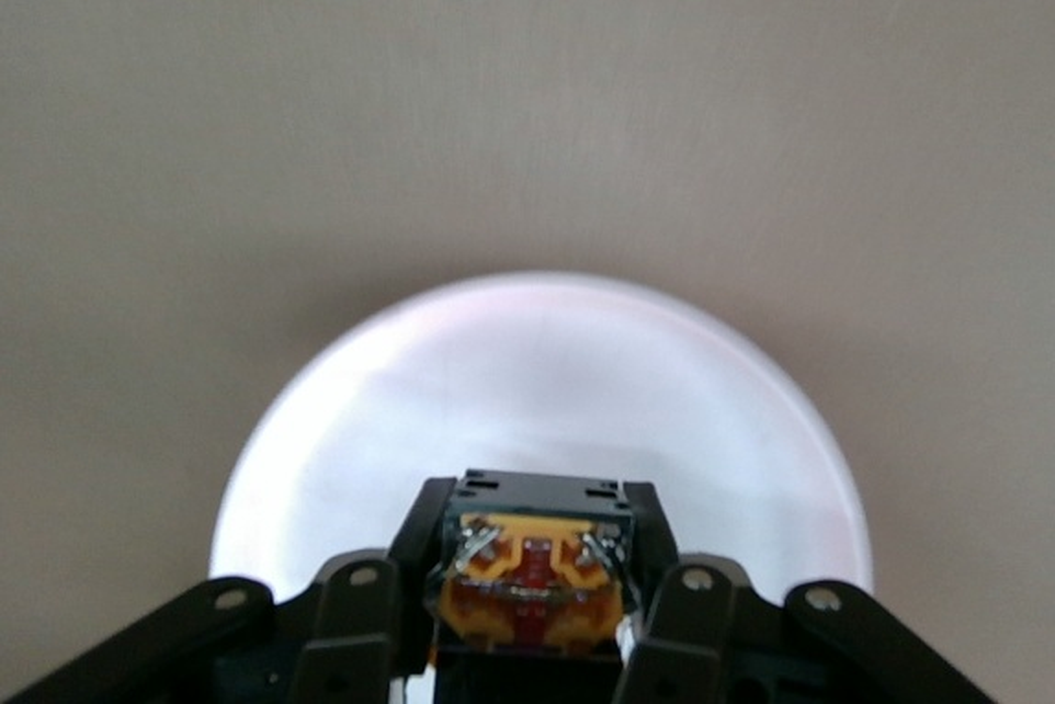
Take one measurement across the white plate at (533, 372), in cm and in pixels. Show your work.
True size: about 16.3 cm
Edge pixels: (253, 436), (832, 438)
Apparent size = sqrt((832 - 253)^2 + (438 - 436)^2) = 579 px
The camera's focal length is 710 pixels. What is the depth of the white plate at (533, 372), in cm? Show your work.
Distance from the camera = focal length * true size / apparent size = 710 * 16.3 / 579 = 20.0 cm
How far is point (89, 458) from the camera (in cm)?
21.7
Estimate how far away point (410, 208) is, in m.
0.213
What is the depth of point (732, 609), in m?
0.112
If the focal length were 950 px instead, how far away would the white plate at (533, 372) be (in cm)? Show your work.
Distance from the camera = focal length * true size / apparent size = 950 * 16.3 / 579 = 26.7 cm
